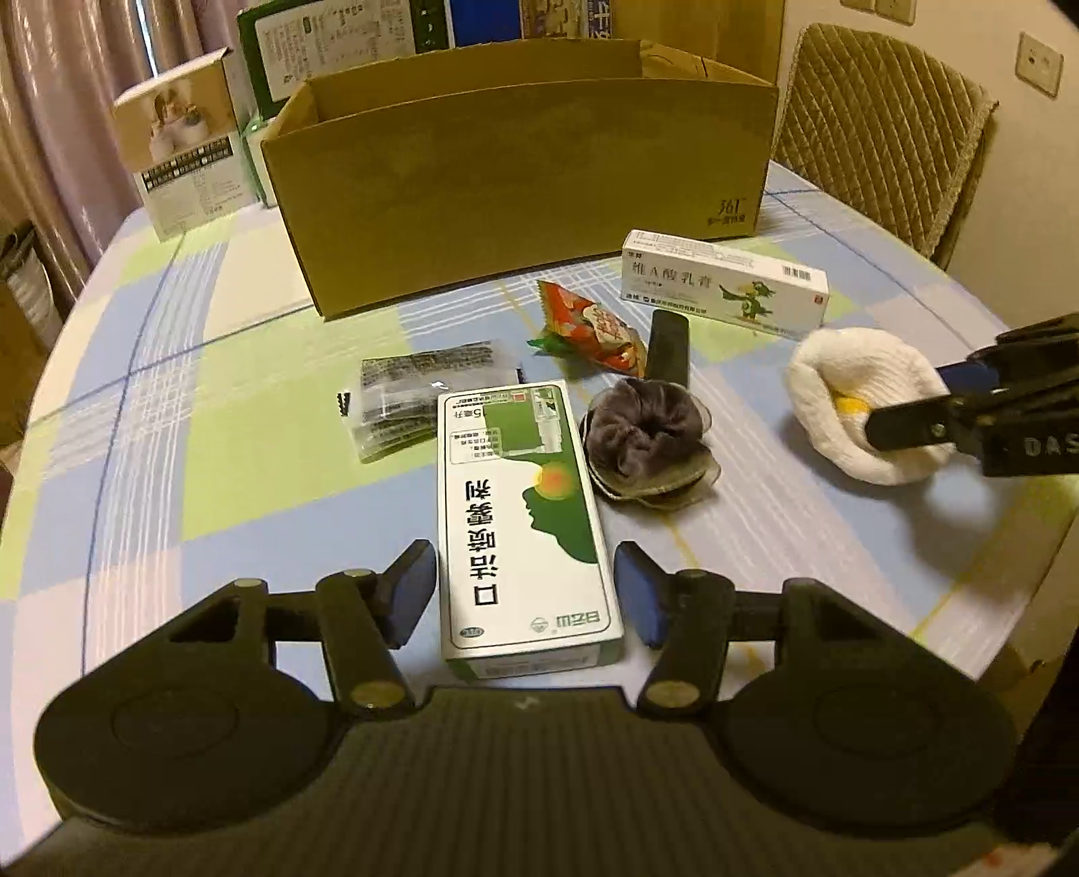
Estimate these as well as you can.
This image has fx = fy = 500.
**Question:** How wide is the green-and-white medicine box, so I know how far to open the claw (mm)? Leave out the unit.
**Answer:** 54

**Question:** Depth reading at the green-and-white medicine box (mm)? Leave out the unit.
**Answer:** 168

